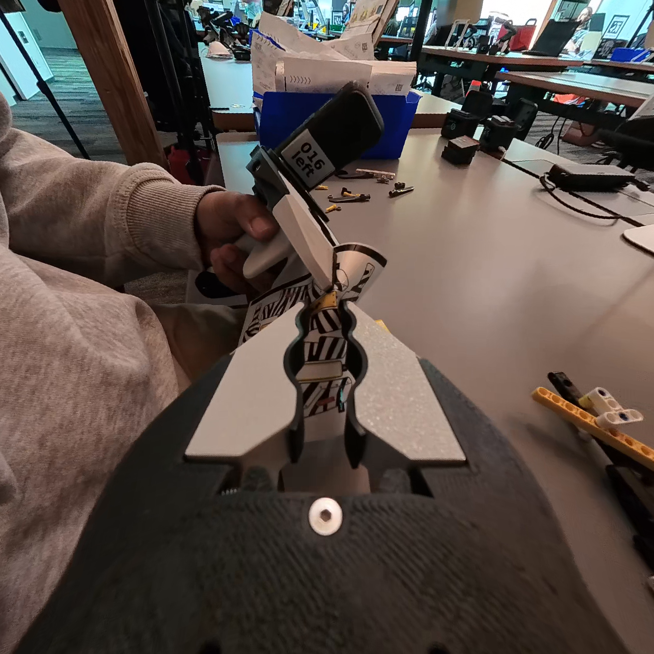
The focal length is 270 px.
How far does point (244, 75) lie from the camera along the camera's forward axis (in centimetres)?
102.4

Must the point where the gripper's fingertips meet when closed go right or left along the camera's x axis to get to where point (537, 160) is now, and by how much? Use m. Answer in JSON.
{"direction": "right", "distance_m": 0.472}

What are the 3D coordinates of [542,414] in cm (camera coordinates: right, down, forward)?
(15.8, 6.4, 20.1)

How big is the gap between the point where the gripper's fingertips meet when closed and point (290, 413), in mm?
88

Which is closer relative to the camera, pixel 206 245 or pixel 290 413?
pixel 290 413

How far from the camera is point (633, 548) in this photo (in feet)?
0.49

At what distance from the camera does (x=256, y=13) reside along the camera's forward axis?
9.555ft

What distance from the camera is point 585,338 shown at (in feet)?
0.83

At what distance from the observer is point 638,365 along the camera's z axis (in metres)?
0.24

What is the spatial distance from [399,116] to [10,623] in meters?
0.68

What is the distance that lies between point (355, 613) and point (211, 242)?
0.26 m

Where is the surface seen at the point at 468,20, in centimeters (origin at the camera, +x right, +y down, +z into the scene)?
(104.4, -225.2, 201.9)

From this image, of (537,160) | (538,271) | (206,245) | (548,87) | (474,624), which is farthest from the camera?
(548,87)

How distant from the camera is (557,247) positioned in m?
0.36

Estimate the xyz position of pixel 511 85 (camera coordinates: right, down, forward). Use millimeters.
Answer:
(1282, -1681, 1911)

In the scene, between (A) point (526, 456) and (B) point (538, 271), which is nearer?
(A) point (526, 456)

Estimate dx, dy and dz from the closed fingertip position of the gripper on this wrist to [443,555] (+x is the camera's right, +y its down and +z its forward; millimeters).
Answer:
(19, 52, -107)

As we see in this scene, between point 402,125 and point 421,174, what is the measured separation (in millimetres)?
100

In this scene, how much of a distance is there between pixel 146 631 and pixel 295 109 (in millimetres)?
588

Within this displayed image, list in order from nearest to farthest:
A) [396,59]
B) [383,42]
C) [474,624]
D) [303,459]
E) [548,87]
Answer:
[474,624]
[303,459]
[548,87]
[383,42]
[396,59]

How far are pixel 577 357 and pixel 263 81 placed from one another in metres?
0.66

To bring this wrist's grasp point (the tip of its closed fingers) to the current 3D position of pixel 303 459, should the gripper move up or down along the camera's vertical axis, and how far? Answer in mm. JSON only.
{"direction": "down", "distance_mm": 98}

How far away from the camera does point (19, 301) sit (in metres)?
0.12

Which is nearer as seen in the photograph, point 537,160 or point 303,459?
point 303,459

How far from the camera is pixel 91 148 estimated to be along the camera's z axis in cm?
249.9

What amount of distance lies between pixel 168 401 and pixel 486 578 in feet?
0.58

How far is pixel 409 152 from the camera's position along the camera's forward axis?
605mm
